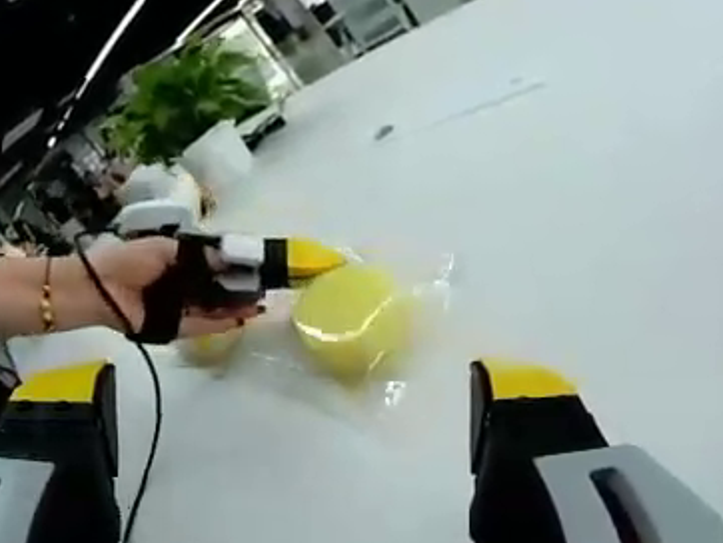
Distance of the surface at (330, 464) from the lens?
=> about 25.0 cm
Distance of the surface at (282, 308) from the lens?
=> about 41.6 cm
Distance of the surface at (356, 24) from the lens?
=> about 326.2 cm
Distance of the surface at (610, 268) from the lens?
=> about 22.9 cm
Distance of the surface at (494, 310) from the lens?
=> about 26.8 cm
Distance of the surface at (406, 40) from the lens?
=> about 94.9 cm
